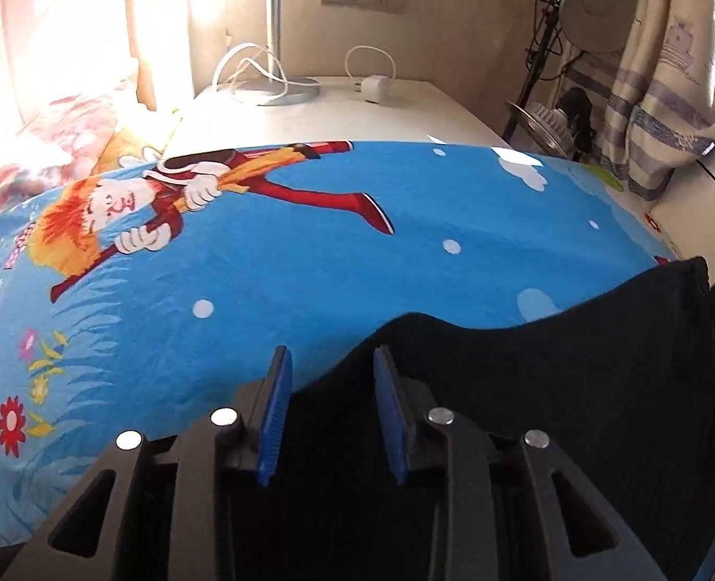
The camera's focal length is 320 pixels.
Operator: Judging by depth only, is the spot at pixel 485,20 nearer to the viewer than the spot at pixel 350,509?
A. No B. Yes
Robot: A
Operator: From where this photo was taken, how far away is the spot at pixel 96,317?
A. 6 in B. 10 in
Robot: A
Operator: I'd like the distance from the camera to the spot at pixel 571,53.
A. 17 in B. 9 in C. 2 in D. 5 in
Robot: A
